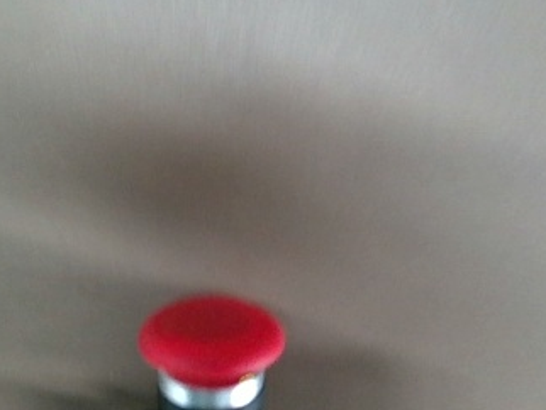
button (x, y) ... (207, 404)
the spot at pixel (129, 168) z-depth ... 0.181 m
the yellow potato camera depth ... No yellow potato in this image
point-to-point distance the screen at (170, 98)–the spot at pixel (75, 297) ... Not in the image
